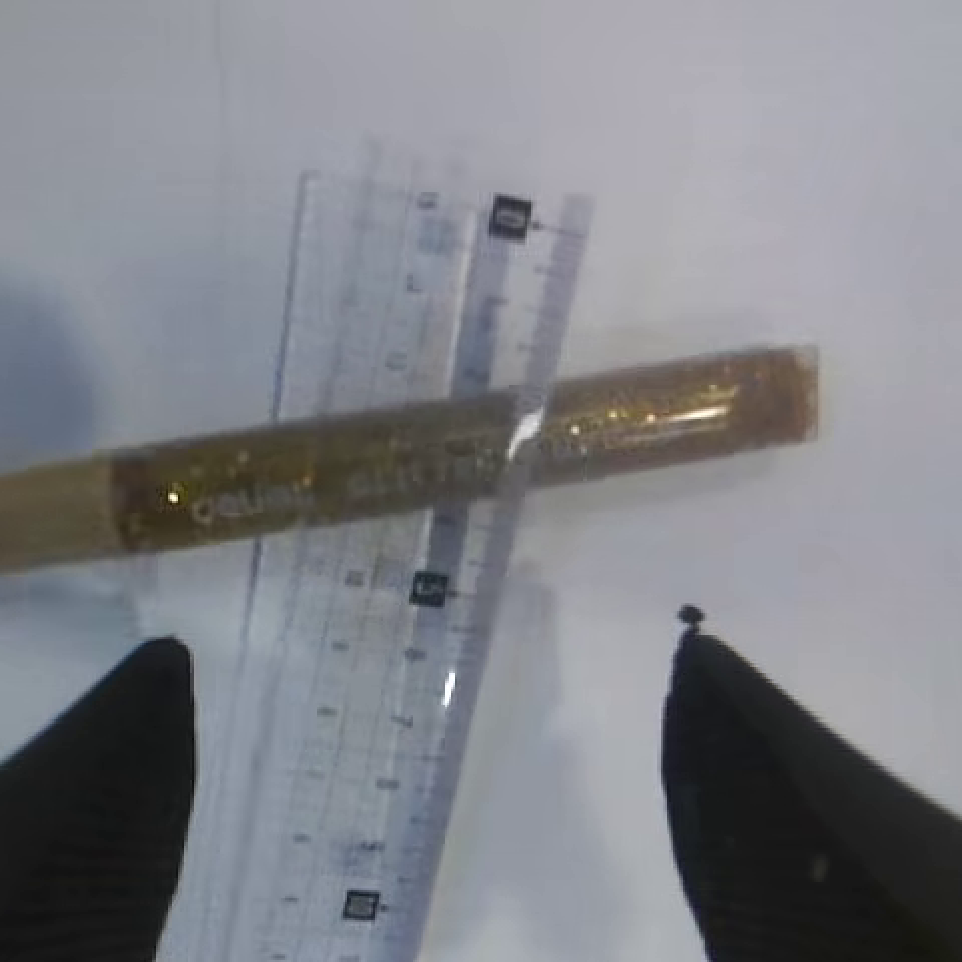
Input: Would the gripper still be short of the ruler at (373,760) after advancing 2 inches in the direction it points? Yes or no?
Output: no
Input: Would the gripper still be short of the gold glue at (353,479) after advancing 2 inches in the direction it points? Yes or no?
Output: no
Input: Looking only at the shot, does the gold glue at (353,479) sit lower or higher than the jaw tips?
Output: higher
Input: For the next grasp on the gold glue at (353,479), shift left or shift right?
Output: left
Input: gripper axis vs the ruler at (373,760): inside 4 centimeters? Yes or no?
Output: yes
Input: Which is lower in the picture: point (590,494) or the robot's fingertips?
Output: the robot's fingertips
